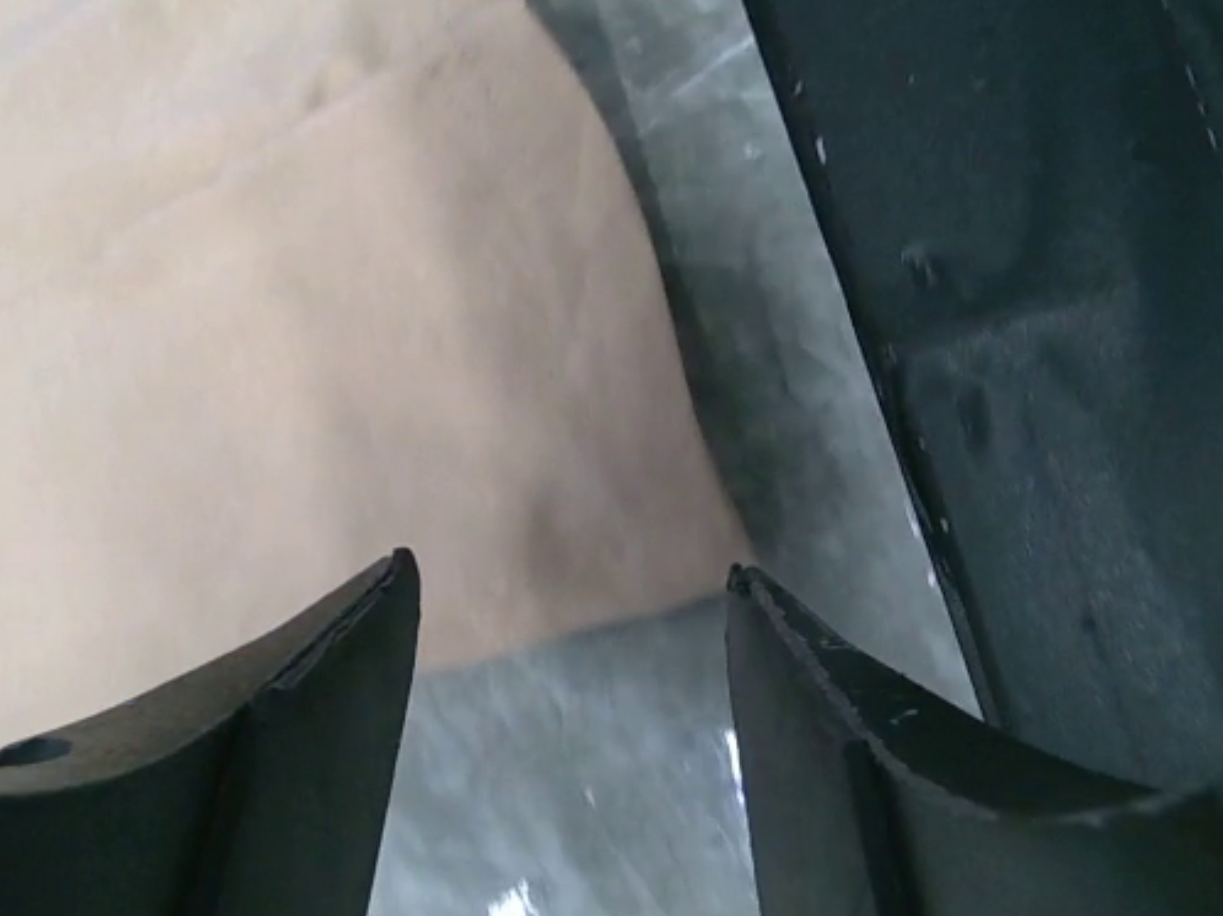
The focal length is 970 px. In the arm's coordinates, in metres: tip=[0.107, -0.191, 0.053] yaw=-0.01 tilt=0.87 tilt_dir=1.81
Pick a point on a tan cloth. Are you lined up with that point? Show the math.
Tan cloth: pixel (259, 347)
Going straight down, the gripper lands at: (647, 549)
Error right in the image ≈ -0.090 m
Error up in the image ≈ 0.041 m
Image right, in the arm's axes = (cos(yaw), sin(yaw)) = (cos(-0.01), sin(-0.01)) = (1.000, -0.010)
Image up, in the arm's axes = (-sin(yaw), cos(yaw)) = (0.010, 1.000)
Move = error right · image right + error up · image up = -0.090 · (1.000, -0.010) + 0.041 · (0.010, 1.000) = (-0.090, 0.042) m
Goal = tip + move = (0.107, -0.191) + (-0.090, 0.042) = (0.017, -0.149) m
Distance to move = √((-0.090)² + 0.042²) = 0.099 m
Lined up (within 0.02 m)? 0.099 ≥ 0.02, so no
